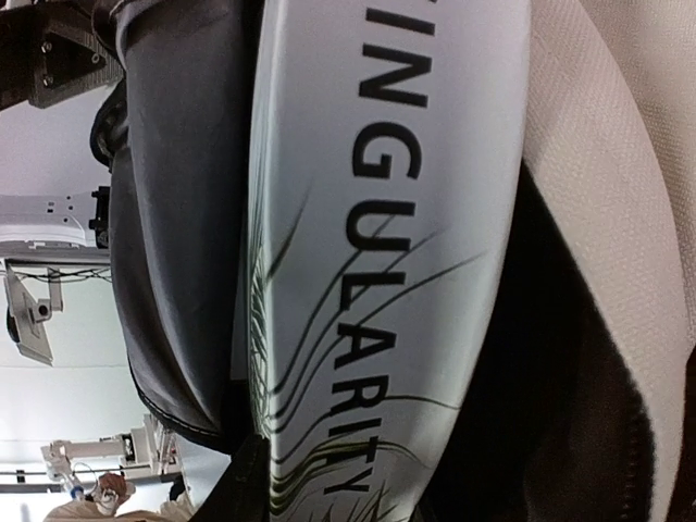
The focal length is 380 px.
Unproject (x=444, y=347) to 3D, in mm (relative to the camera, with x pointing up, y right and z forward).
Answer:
(-15, 18, 63)

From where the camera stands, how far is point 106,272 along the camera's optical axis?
0.737 meters

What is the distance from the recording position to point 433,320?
0.200 feet

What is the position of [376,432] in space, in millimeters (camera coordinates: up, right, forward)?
(-32, 7, 66)

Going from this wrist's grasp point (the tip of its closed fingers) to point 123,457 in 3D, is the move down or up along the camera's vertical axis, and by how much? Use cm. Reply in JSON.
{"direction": "down", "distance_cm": 51.1}

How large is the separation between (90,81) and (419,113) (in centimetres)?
20.9

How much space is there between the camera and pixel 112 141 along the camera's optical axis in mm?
187

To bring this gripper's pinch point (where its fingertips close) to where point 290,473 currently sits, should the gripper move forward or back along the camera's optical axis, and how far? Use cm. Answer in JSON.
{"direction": "back", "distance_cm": 2.9}

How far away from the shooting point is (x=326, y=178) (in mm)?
52

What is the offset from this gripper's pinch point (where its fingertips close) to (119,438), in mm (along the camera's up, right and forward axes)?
(-454, -633, 766)

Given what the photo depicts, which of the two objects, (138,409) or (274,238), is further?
(138,409)

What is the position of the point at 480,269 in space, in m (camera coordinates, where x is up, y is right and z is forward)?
(-0.001, 0.023, 0.060)

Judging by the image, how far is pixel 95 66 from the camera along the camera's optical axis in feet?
0.524

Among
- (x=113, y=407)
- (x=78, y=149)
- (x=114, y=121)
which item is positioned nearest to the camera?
(x=114, y=121)

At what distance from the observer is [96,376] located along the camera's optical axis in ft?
5.260

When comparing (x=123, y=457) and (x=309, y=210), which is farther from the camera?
(x=123, y=457)

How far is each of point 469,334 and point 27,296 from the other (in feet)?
3.120

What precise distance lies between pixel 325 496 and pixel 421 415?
0.027 meters

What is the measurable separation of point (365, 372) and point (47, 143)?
72.5 cm

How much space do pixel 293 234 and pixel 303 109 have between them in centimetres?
1.8

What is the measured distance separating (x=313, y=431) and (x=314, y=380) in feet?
0.037

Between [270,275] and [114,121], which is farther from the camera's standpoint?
[114,121]

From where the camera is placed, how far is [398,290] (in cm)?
5.8

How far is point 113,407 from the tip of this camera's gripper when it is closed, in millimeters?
2143

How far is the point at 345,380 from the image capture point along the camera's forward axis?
0.061m

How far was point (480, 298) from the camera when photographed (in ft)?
0.203

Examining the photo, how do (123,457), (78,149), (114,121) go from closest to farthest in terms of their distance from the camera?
(114,121) → (78,149) → (123,457)
